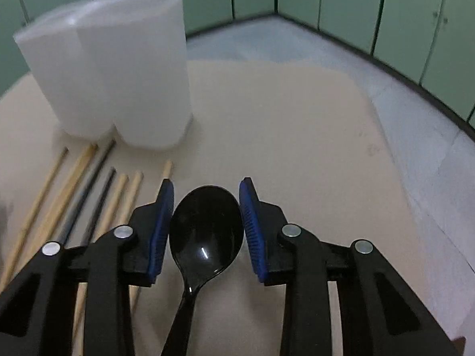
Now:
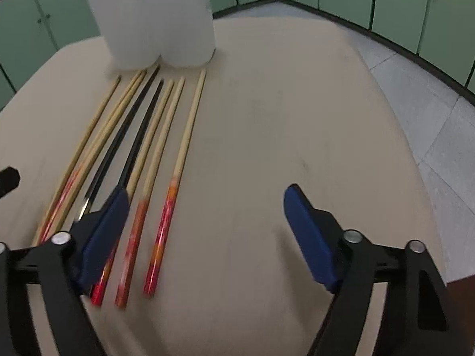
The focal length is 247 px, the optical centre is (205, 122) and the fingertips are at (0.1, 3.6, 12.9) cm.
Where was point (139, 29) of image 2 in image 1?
[84, 93]
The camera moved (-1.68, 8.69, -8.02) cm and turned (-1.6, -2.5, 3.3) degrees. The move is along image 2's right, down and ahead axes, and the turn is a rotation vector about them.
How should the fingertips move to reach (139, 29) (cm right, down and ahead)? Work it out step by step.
Match in image 1: (84, 93)
Lens distortion: too large to triangulate
Depth by eye ≈ 27.9 cm
Right of the camera ≈ -8.1 cm
Down from the camera ≈ -11.3 cm
Offset = (right, down, depth) - fingertips = (-8.1, -11.3, 27.9) - (0.1, 3.6, 12.9) = (-8.2, -14.9, 15.0) cm
If I closed now, would that point be between the fingertips? no
